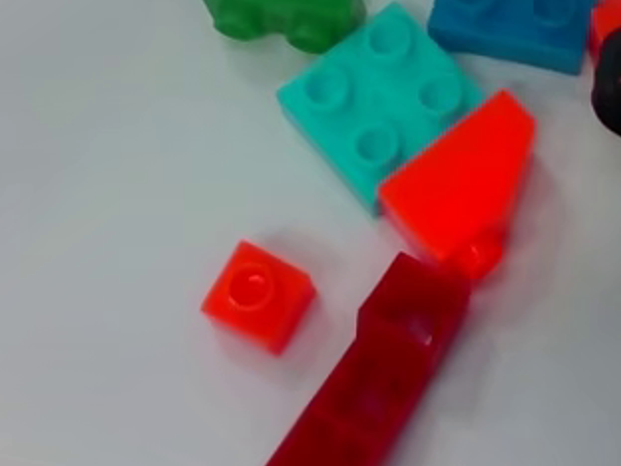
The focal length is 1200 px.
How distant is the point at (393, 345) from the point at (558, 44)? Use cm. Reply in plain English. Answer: About 6.7 centimeters, straight-line.
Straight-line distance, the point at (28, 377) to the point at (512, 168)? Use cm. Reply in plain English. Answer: That's roughly 9.9 centimeters.
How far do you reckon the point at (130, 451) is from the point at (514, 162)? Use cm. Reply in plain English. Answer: 8.8 centimeters
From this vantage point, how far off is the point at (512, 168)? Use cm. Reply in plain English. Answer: About 21.8 centimeters.
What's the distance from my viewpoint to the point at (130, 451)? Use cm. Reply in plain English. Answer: 22.7 centimeters or so.
